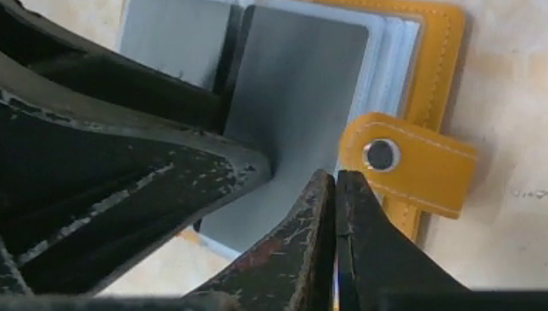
Determine whether the surface at <442, 259> is located at a distance greater than 0.08 meters from the camera. Answer yes or no.

Yes.

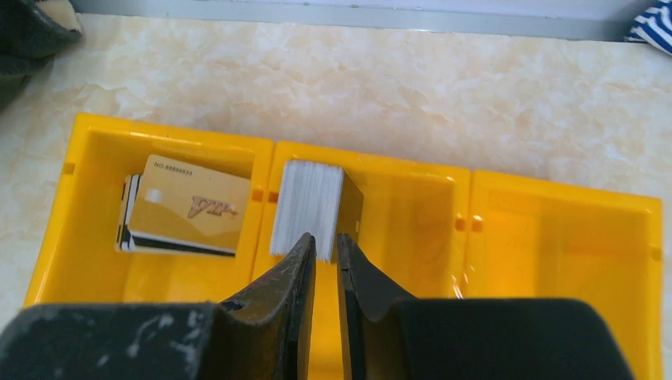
Determine whether the surface at <310, 260> is located at a distance greater than 0.24 meters from the camera. Answer yes or no.

No.

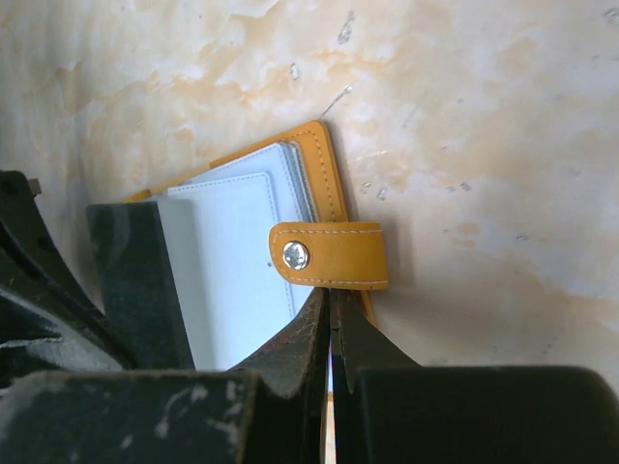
Determine whether the surface at <203, 420> is located at a distance greater than 0.067 meters from the camera. Answer yes or no.

No.

